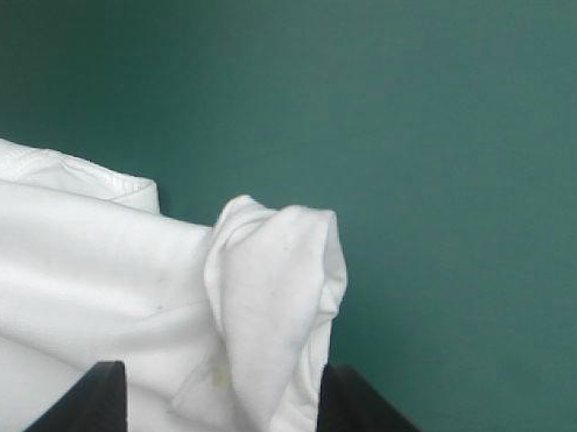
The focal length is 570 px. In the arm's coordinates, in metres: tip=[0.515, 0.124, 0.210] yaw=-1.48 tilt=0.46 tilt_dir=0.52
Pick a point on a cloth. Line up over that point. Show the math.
Cloth: pixel (8, 267)
Spot straight below the gripper: (253, 368)
Error right in the picture ≈ -0.102 m
Error up in the picture ≈ 0.030 m
Picture right, in the arm's axes = (cos(yaw), sin(yaw)) = (cos(-1.48), sin(-1.48)) = (0.091, -0.996)
Picture up, in the arm's axes = (-sin(yaw), cos(yaw)) = (0.996, 0.091)
Move = error right × picture right + error up × picture up = -0.102 × (0.091, -0.996) + 0.030 × (0.996, 0.091) = (0.021, 0.104) m
Goal = tip + move = (0.515, 0.124) + (0.021, 0.104) = (0.536, 0.228) m
Distance to move = √(0.021² + 0.104²) = 0.106 m
Lined up to begin with (within 0.02 m)? 0.106 ≥ 0.02, so no
